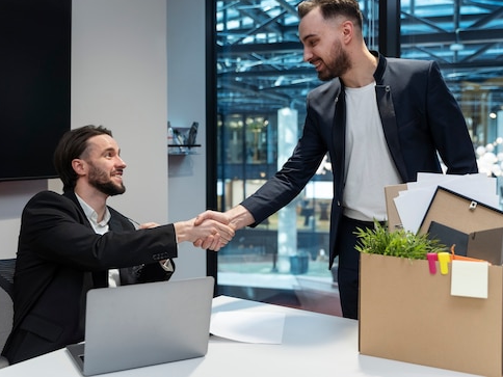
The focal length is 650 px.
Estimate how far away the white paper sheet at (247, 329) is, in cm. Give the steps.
Opposite edges: (210, 323), (284, 328)
True size across the line of sight ~ 20.2 cm
Size in the image = sqrt((284 - 210)**2 + (328 - 323)**2) = 74 px
Depth = focal length * true size / size in the image = 650 * 20.2 / 74 = 177.4 cm
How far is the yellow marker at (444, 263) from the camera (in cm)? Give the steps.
Opposite edges: (444, 252), (445, 275)
True size across the line of sight ~ 5.0 cm
Size in the image = sqrt((445 - 444)**2 + (275 - 252)**2) = 23 px
Depth = focal length * true size / size in the image = 650 * 5.0 / 23 = 141.3 cm
